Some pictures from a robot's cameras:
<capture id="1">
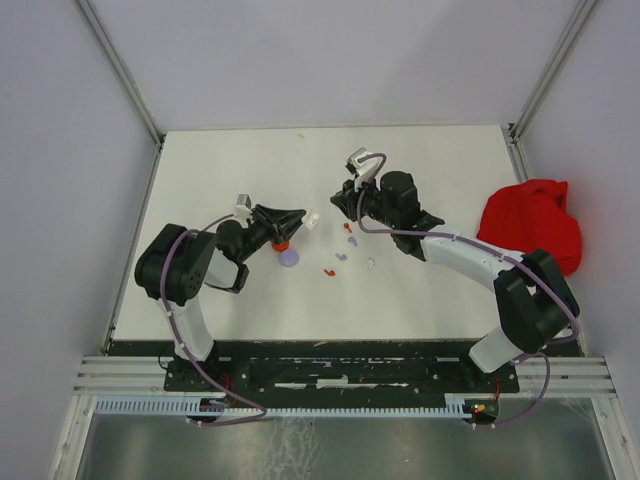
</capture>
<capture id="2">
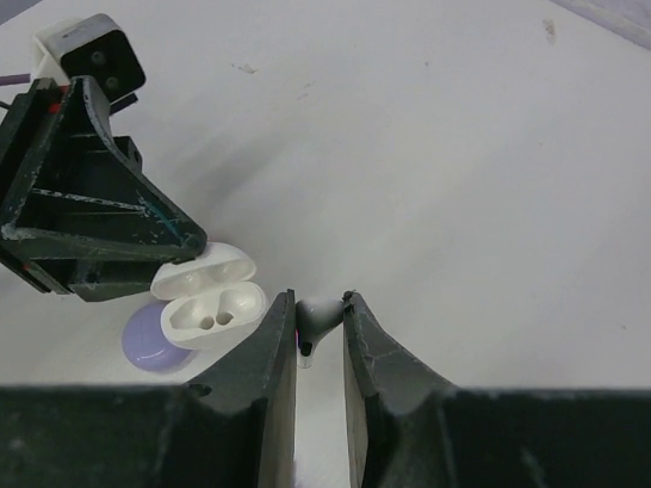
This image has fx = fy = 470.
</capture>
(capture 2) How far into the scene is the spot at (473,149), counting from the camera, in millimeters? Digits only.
389
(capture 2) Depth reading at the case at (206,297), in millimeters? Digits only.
201
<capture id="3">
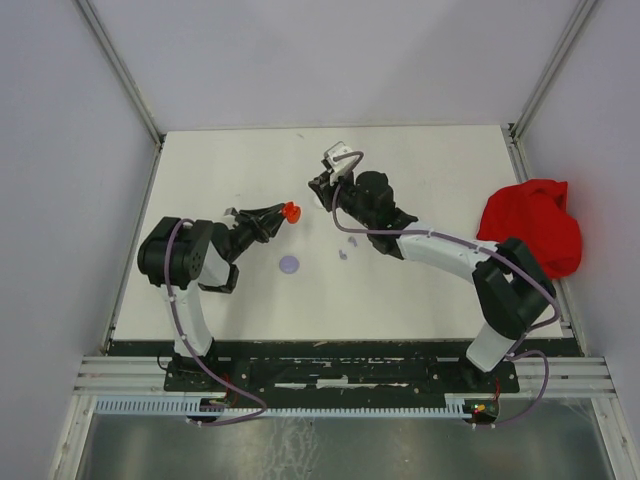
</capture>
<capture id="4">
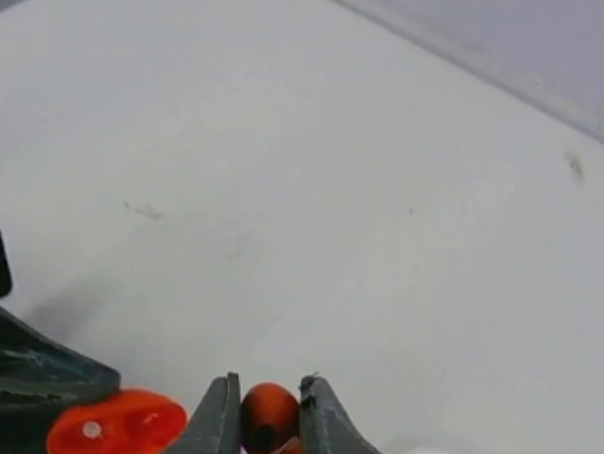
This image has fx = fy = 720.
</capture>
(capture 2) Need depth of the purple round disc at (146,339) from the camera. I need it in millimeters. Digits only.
319
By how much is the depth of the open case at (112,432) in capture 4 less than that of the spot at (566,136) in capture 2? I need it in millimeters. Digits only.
154
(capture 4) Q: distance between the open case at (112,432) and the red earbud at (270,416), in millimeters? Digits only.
116
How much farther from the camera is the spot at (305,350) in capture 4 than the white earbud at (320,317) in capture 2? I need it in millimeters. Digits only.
267
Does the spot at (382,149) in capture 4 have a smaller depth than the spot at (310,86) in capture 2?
no
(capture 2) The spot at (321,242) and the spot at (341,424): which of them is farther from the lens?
spot at (321,242)
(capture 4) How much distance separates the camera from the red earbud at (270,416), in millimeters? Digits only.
137
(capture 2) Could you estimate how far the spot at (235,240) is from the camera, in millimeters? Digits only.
371
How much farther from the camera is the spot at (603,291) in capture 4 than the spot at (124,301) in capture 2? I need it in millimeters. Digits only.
82
